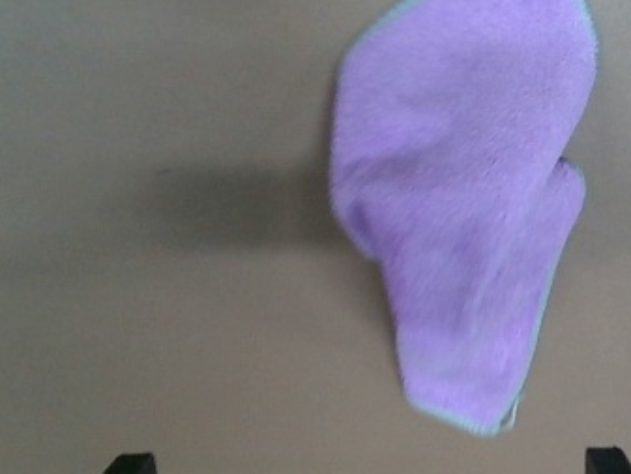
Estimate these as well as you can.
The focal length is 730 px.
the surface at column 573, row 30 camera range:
27.0 cm
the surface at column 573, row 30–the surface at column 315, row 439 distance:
22.7 cm
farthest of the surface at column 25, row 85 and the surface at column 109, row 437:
the surface at column 109, row 437
